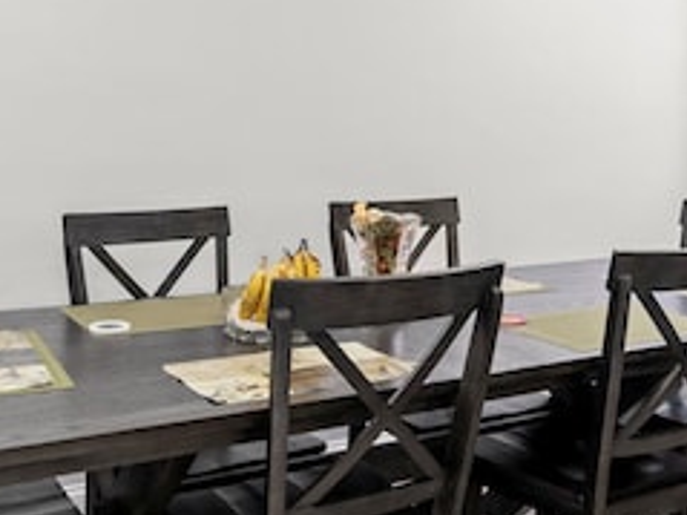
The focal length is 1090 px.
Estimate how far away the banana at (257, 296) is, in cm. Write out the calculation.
Edges: (262, 261), (251, 322)
Physical size: about 14.3 cm
Size in the image = sqrt((262 - 251)^2 + (322 - 261)^2) = 62 px
Depth = focal length * physical size / size in the image = 1090 * 14.3 / 62 = 251.4 cm
